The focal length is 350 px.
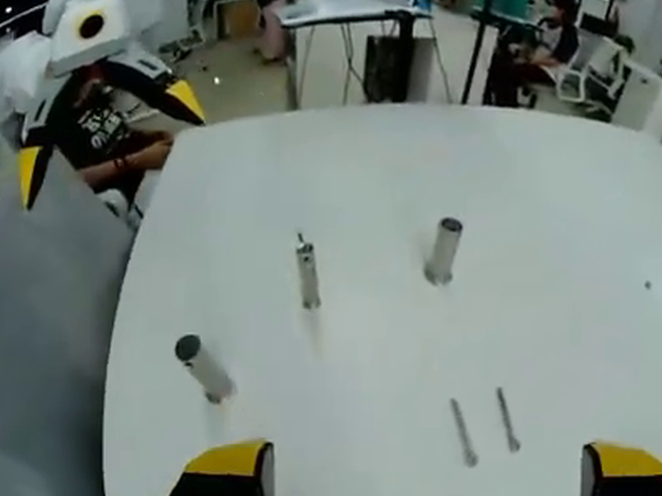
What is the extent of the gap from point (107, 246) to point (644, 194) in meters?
0.81

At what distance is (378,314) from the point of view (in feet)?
0.97

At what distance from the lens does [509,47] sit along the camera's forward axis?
1.92 m

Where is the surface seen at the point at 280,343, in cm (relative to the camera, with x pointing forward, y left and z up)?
(28.1, 4.3, -7.5)

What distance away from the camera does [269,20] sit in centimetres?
303.1

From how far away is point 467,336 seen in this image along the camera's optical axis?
0.27 metres

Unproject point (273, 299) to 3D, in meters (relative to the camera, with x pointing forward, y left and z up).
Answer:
(0.314, 0.052, -0.045)

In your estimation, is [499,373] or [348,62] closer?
[499,373]

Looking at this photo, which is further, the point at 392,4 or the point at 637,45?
the point at 637,45

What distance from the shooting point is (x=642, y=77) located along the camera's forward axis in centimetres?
196.4

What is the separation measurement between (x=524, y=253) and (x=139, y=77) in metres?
0.42

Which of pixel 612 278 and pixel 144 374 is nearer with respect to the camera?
pixel 144 374

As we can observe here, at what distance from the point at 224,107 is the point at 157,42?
2.51 metres

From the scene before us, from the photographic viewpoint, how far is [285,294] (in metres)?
0.32

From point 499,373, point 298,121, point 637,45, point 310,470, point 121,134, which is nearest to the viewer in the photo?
point 310,470

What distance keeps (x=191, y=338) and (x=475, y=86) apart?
2.25 metres

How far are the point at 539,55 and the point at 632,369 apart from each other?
7.947 feet

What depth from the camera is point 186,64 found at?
3.85 metres

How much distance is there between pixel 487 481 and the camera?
0.19m

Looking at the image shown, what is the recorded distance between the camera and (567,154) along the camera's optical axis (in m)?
0.52

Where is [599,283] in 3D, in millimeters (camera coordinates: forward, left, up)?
(307, -289, -31)

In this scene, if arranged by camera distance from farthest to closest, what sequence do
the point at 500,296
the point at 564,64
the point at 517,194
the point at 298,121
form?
1. the point at 564,64
2. the point at 298,121
3. the point at 517,194
4. the point at 500,296

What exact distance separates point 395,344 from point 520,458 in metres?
0.13
